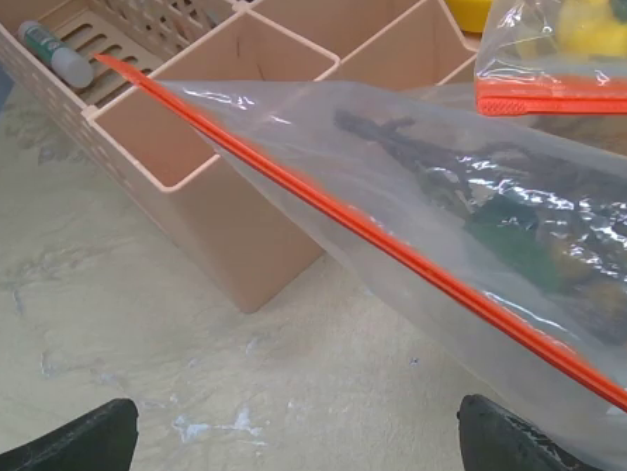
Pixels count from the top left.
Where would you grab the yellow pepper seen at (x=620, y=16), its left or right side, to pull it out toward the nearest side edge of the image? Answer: Right.
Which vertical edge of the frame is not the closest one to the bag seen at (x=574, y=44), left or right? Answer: Left.
